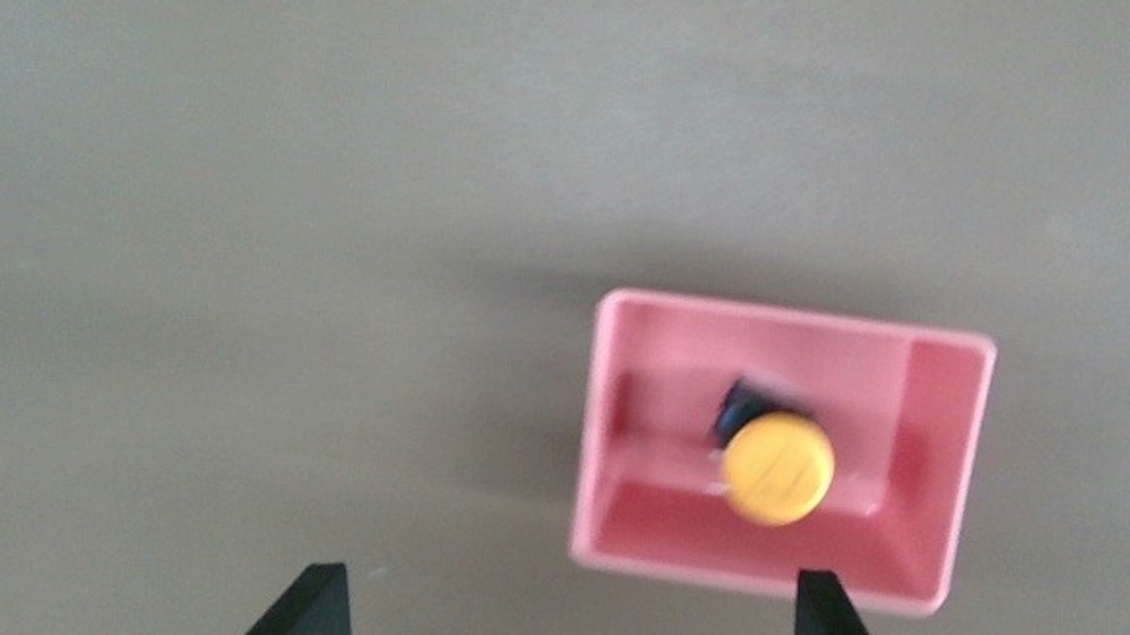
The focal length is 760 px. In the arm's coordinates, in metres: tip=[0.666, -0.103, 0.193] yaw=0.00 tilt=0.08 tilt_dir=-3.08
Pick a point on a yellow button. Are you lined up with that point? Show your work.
Yellow button: pixel (777, 468)
Where the gripper would land: (637, 388)
Gap right in the picture ≈ 0.055 m
Gap up in the picture ≈ -0.010 m
Picture right, in the arm's axes = (cos(yaw), sin(yaw)) = (cos(0.00), sin(0.00)) = (1.000, 0.000)
Picture up, in the arm's axes = (-sin(yaw), cos(yaw)) = (0.000, 1.000)
Move = gap right × picture right + gap up × picture up = 0.055 × (1.000, 0.000) + (-0.010) × (0.000, 1.000) = (0.055, -0.010) m
Target = tip + move = (0.666, -0.103) + (0.055, -0.010) = (0.721, -0.113) m
Length of the move = √(0.055² + (-0.010)²) = 0.056 m
Lined up (within 0.02 m)? 0.056 ≥ 0.02, so no
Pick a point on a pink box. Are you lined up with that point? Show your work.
Pink box: pixel (942, 468)
Where the gripper would land: (637, 388)
Gap right in the picture ≈ 0.123 m
Gap up in the picture ≈ -0.020 m
Picture right, in the arm's axes = (cos(yaw), sin(yaw)) = (cos(0.00), sin(0.00)) = (1.000, 0.000)
Picture up, in the arm's axes = (-sin(yaw), cos(yaw)) = (0.000, 1.000)
Move = gap right × picture right + gap up × picture up = 0.123 × (1.000, 0.000) + (-0.020) × (0.000, 1.000) = (0.123, -0.020) m
Target = tip + move = (0.666, -0.103) + (0.123, -0.020) = (0.789, -0.123) m
Length of the move = √(0.123² + (-0.020)²) = 0.125 m
Lined up (within 0.02 m)? 0.125 ≥ 0.02, so no
